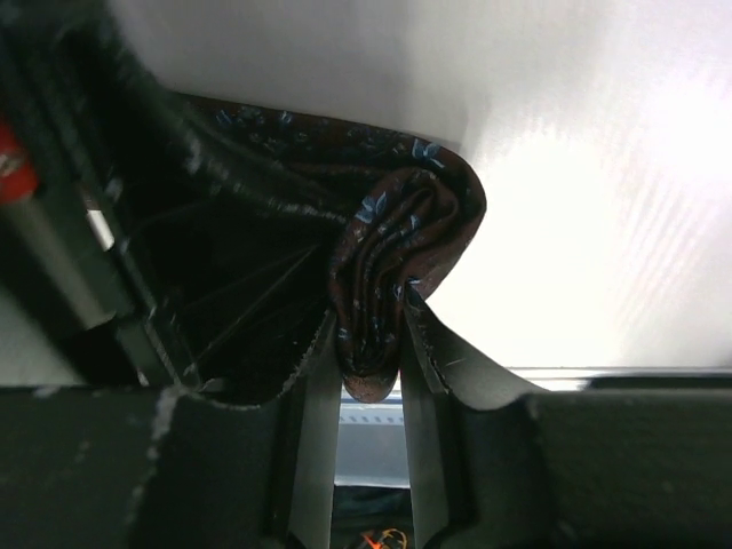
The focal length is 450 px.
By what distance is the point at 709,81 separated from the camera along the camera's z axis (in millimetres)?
132

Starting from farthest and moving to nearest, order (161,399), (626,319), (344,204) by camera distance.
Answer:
(626,319)
(344,204)
(161,399)

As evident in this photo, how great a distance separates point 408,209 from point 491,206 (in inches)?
1.79

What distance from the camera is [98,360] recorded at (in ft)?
0.304

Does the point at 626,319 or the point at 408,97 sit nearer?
the point at 408,97

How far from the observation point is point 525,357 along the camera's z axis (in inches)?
10.69

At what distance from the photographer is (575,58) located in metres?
0.129

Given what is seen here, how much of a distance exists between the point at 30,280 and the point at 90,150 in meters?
0.024

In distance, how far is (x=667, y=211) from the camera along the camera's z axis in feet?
0.563

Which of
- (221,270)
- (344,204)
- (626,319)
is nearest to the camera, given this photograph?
(221,270)

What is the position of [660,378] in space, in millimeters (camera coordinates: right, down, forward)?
(187, 80, 282)

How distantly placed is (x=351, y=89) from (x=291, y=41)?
2.2cm

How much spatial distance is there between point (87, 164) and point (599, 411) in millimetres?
77

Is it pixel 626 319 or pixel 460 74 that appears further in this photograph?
pixel 626 319

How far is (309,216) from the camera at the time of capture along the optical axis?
0.436 ft

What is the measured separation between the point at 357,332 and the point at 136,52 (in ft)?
0.342

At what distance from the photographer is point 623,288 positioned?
8.32 inches

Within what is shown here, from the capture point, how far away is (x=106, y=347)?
0.094m

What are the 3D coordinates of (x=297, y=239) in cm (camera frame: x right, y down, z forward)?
(-2.0, -0.4, 13.6)

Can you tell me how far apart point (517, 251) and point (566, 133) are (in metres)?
0.060

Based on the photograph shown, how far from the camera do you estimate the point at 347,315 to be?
13.3 cm

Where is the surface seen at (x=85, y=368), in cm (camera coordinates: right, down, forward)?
(-5.6, 2.3, 9.0)

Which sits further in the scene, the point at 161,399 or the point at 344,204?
the point at 344,204
